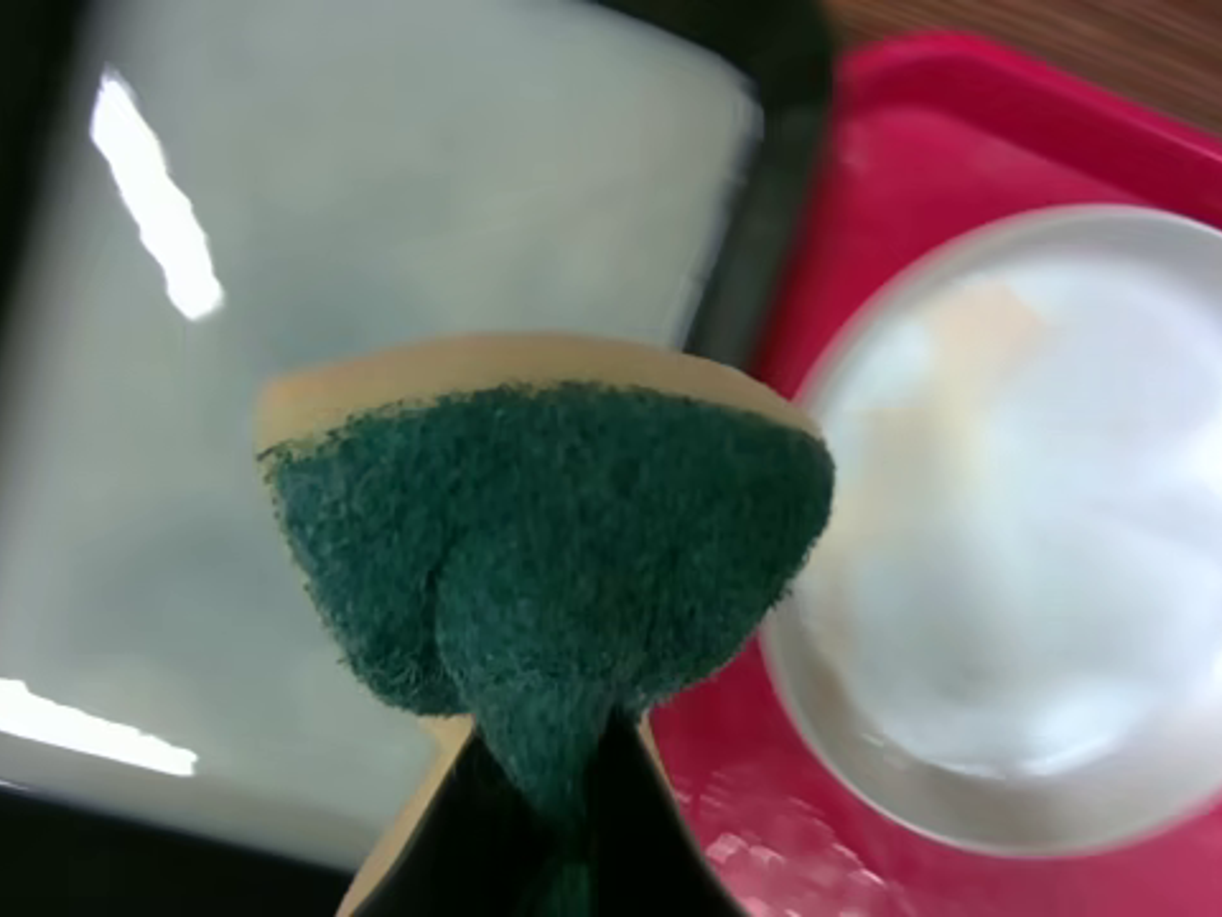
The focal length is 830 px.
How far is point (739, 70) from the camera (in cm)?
22.0
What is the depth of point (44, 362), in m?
0.22
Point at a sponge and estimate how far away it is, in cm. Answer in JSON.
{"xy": [548, 492], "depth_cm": 7.8}
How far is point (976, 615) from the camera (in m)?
0.25
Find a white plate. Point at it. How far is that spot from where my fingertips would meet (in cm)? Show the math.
Where the fingertips would meet: pixel (550, 753), depth ≈ 9.5 cm
White plate: pixel (1085, 403), depth ≈ 24.3 cm
Forward = object depth - fingertip depth = 24.3 - 9.5 = 14.8 cm
Right of the fingertips ≈ 15.8 cm
Down from the fingertips ≈ -5.1 cm
Total distance = sqrt(forward^2 + right^2 + down^2) = sqrt(14.8^2 + 15.8^2 + (-5.1)^2) = 22.2 cm
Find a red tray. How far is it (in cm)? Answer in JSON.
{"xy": [978, 138], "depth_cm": 23.0}
